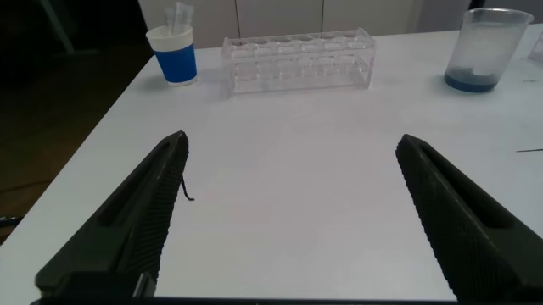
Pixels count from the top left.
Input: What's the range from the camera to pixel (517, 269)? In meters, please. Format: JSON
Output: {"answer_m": 0.062}
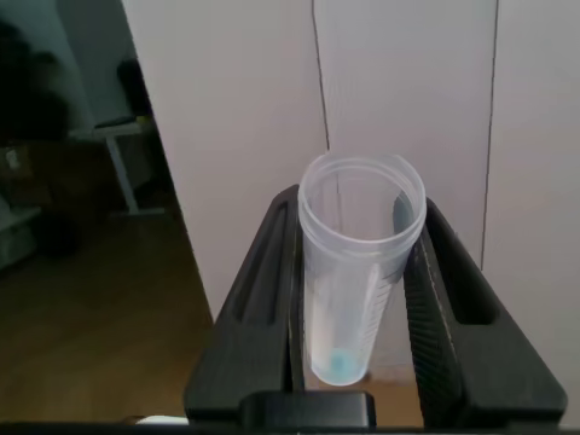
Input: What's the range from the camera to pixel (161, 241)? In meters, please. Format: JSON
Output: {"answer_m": 2.825}
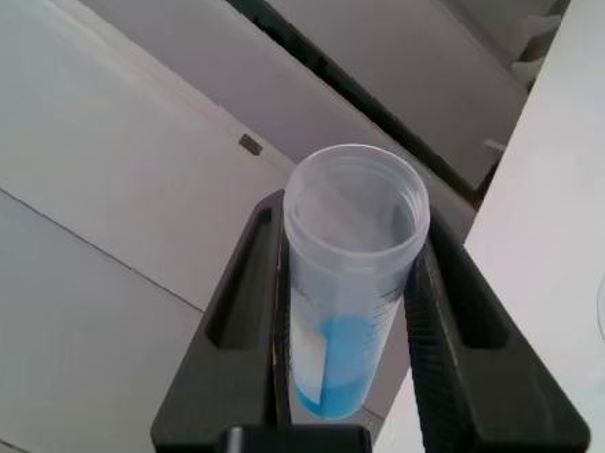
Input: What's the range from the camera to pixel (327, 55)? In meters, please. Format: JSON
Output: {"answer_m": 1.401}
